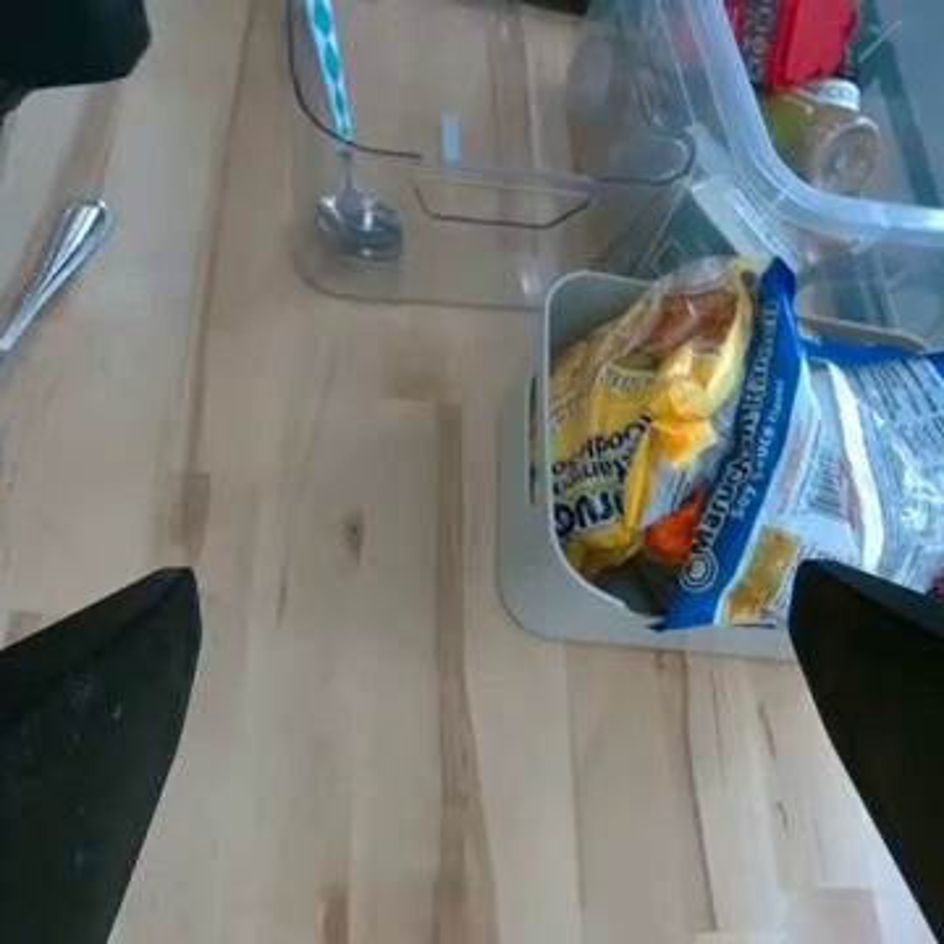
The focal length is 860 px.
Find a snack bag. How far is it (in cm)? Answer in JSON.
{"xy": [646, 378], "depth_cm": 31.0}
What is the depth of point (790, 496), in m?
0.290
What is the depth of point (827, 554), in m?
0.292
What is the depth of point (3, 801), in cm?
6.6
